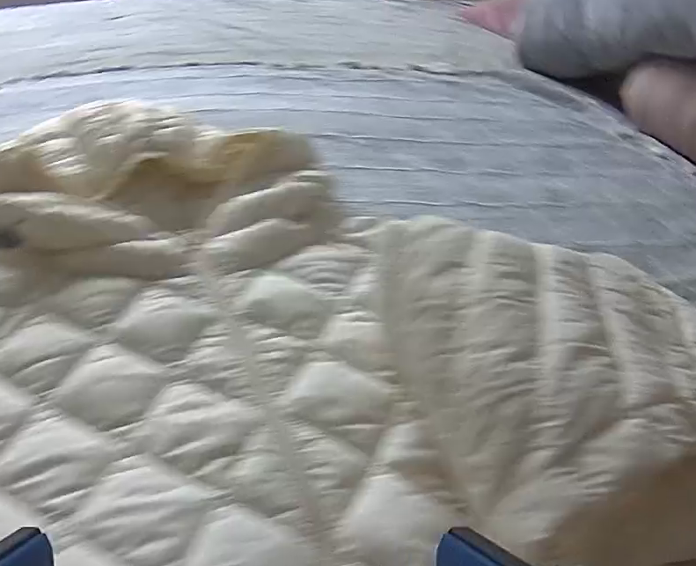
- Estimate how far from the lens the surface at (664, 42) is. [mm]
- 780 mm
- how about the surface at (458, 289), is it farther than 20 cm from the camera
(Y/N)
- Y
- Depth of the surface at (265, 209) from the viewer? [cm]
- 40.0 cm
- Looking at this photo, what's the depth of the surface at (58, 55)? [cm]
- 81.5 cm
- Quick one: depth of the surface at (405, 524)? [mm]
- 229 mm
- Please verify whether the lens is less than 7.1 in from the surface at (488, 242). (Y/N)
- N
